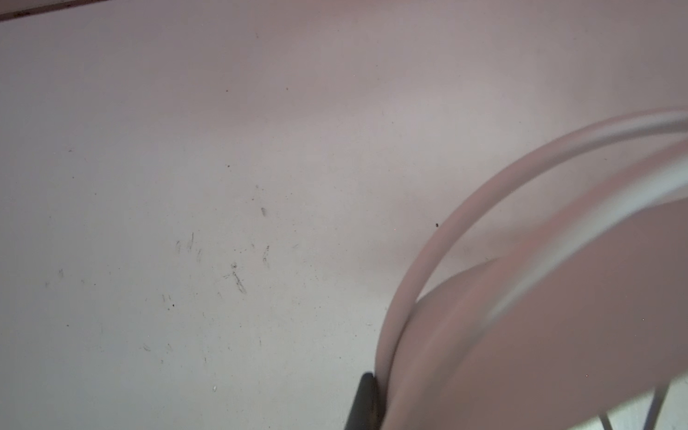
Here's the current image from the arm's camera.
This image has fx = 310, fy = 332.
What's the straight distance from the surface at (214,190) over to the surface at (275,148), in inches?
2.2 inches
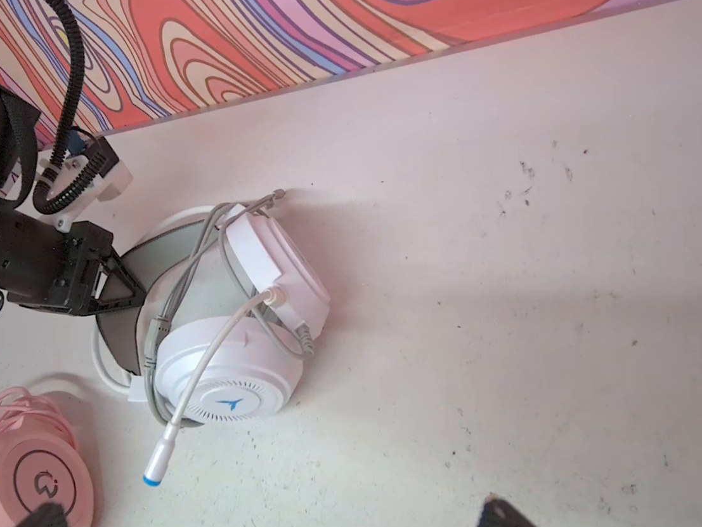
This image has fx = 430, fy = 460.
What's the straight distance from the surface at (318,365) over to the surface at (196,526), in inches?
5.4 inches
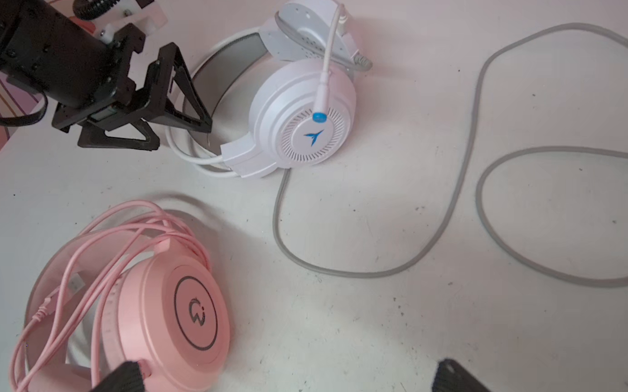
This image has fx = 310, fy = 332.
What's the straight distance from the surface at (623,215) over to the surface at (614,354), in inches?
3.7 inches
